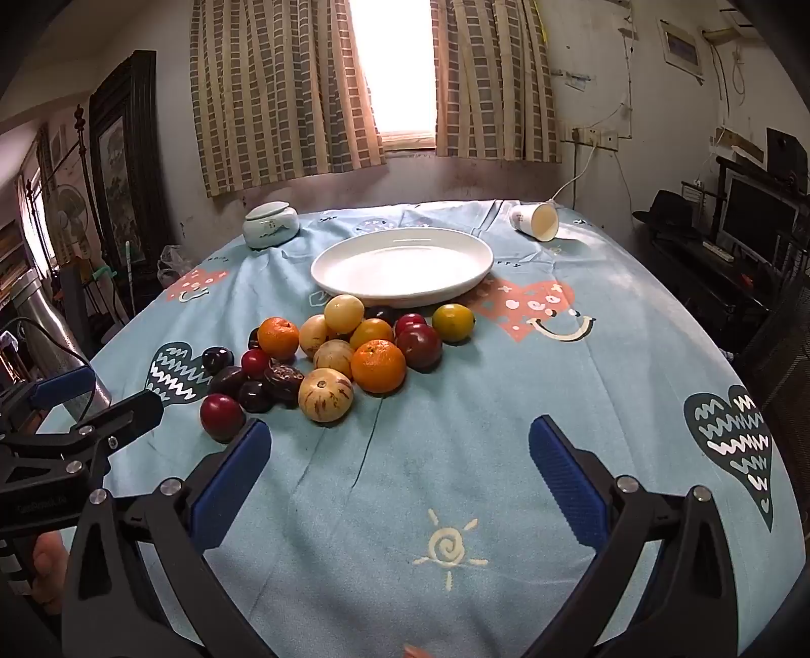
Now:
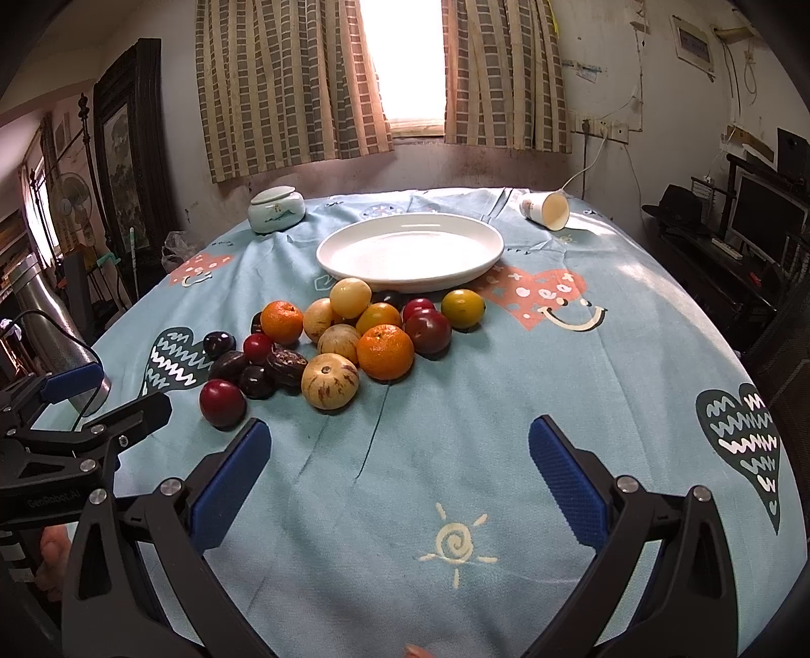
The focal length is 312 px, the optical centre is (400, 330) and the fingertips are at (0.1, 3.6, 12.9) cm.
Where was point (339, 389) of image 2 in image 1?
[335, 403]
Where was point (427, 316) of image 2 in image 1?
[418, 331]
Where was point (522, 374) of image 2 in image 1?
[511, 385]
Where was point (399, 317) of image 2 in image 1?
[391, 332]
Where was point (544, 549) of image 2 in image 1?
[534, 552]
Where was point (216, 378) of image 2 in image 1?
[215, 393]
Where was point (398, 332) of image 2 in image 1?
[390, 347]
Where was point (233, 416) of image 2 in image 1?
[232, 429]
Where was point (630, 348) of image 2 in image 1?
[617, 356]
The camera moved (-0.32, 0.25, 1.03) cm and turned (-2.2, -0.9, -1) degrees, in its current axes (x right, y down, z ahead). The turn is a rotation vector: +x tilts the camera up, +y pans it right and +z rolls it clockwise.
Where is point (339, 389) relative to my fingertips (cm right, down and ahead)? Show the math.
Match in image 1: (335, 403)
Lens distortion: small
Without the rotation = (335, 403) rotated by (2.2, 0.9, 1) degrees = (339, 389)
Parallax in x = 339 - 339 = 0 px, too small to triangulate
Depth by eye: about 22.3 cm
Right of the camera: about -4.5 cm
Down from the camera: about 4.3 cm
From the fingertips = (right, down, depth) - fingertips = (-4.5, 4.3, 22.3) - (0.1, 3.6, 12.9) = (-4.6, 0.7, 9.4) cm
Between the fingers? no
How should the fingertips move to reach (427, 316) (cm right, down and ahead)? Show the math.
Match in image 1: (418, 331)
Lens distortion: small
Without the rotation = (418, 331) rotated by (2.2, 0.9, 1) degrees = (423, 319)
Parallax in x = 423 - 427 = -4 px, too small to triangulate
Depth by eye: about 26.8 cm
Right of the camera = (x - centre x) * depth / focal length = (427 - 400) * 26.8 / 312 = 2.3 cm
Down from the camera = (y - centre y) * depth / focal length = (316 - 330) * 26.8 / 312 = -1.2 cm
From the fingertips = (right, down, depth) - fingertips = (2.3, -1.2, 26.8) - (0.1, 3.6, 12.9) = (2.2, -4.8, 13.9) cm
Between the fingers? no
